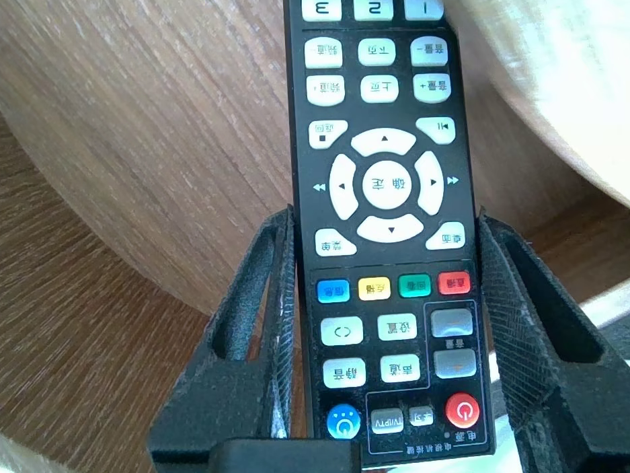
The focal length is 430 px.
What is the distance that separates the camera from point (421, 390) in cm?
10.6

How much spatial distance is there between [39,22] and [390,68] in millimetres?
157

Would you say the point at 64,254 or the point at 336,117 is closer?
the point at 336,117

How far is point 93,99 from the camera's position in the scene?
197mm

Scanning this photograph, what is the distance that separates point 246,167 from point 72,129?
0.078 metres

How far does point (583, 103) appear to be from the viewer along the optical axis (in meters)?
0.088

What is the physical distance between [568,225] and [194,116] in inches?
7.00

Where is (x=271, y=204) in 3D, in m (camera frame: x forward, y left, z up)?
(0.212, 0.021, 0.016)

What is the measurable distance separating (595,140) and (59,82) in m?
0.206

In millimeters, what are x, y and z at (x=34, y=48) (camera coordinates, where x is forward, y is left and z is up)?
(191, 117, 79)

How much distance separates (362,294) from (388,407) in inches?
1.11

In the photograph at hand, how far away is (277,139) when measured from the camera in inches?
7.84

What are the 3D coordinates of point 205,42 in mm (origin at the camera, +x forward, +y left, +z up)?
(185, 46, 81)

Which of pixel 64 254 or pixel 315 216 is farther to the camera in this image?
pixel 64 254

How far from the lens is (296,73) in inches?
4.55

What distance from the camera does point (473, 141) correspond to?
0.196m

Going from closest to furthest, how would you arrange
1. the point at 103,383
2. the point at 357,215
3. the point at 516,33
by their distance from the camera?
the point at 516,33 < the point at 357,215 < the point at 103,383

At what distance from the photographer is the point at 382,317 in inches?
4.31

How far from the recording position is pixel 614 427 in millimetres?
63

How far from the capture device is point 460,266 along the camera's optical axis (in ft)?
0.361

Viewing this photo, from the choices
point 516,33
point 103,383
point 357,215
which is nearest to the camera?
point 516,33

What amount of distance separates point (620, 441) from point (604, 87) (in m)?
0.068

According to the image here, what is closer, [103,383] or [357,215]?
[357,215]
